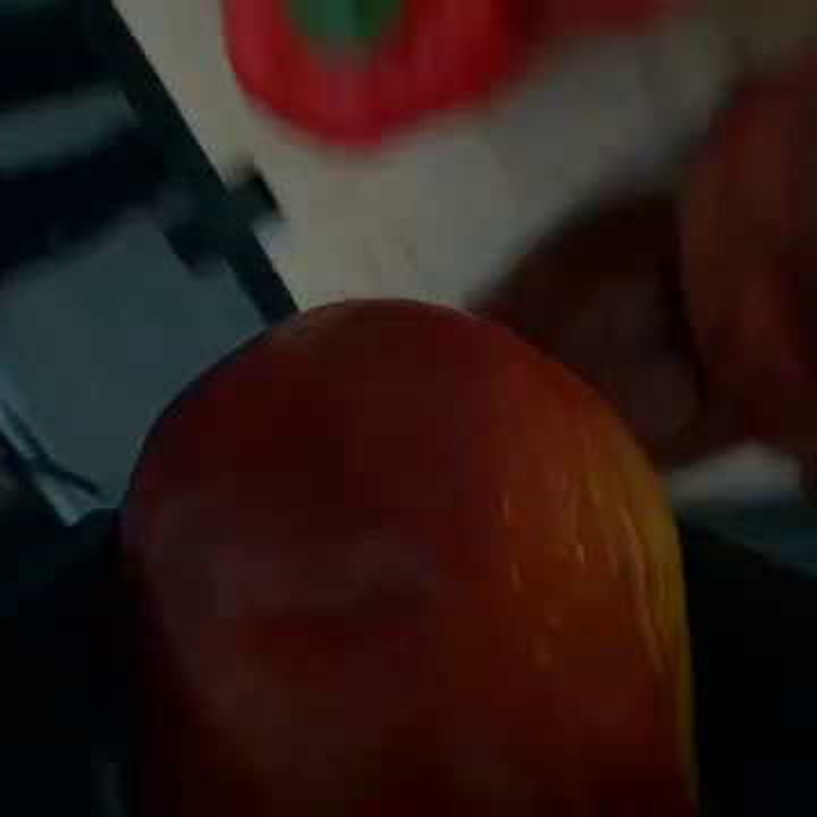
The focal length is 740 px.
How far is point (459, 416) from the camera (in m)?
0.08
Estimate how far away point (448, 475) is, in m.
0.08
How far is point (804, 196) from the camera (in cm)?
12.6
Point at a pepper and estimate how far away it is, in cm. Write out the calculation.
Position in the image: (357, 66)
Opposite edges: (237, 73), (516, 73)
Apparent size = 516 - 237 = 279 px
Actual size: about 6.7 cm
Distance = focal length * actual size / apparent size = 740 * 6.7 / 279 = 17.8 cm
